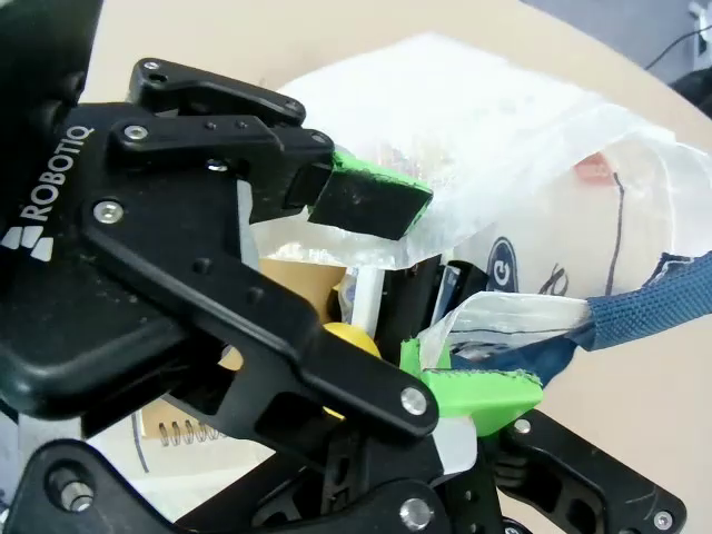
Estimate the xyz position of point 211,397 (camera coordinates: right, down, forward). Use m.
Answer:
(-0.032, 0.028, 0.089)

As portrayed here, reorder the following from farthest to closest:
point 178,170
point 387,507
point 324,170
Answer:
point 324,170 > point 178,170 > point 387,507

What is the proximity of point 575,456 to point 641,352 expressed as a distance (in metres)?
0.285

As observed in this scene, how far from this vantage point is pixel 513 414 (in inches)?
3.49

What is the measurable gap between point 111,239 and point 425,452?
0.235ft

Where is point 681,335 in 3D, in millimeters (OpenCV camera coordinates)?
(300, 51, 277)

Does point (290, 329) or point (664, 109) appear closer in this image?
point (290, 329)

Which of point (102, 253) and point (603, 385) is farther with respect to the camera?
point (603, 385)

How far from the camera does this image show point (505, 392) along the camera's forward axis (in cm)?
8.9

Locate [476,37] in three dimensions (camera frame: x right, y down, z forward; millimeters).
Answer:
(116, -221, 313)

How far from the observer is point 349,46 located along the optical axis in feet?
1.084

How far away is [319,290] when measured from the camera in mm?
275

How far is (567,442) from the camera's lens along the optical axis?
3.34 inches

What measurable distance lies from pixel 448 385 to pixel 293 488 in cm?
4.3

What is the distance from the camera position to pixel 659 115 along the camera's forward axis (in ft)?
0.923

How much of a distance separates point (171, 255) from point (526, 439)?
0.286ft

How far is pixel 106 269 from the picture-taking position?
0.066 meters

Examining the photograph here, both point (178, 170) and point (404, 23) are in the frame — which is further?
point (404, 23)

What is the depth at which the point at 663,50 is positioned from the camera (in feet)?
3.511

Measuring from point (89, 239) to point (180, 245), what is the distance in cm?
1.8

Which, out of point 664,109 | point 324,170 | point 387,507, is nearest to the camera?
point 387,507

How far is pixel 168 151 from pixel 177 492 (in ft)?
1.145

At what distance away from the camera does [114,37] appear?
0.318 meters
